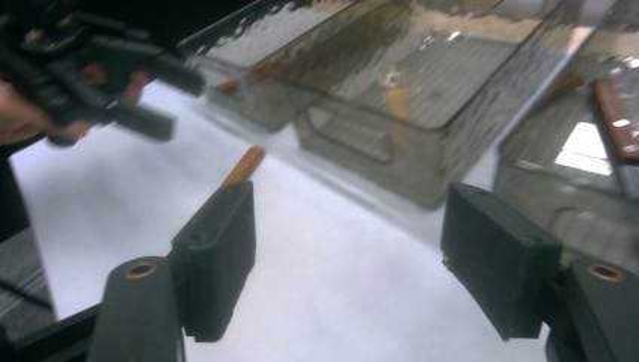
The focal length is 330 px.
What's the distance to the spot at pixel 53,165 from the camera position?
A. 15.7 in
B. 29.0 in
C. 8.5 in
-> A.
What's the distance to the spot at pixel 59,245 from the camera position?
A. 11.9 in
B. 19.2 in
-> A.
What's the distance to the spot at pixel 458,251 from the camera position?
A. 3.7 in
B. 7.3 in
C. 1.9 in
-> A.
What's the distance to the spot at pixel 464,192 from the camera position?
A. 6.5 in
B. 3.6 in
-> B.
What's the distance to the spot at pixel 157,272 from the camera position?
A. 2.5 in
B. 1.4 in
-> A.
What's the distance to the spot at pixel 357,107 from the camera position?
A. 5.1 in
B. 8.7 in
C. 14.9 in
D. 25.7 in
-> B.
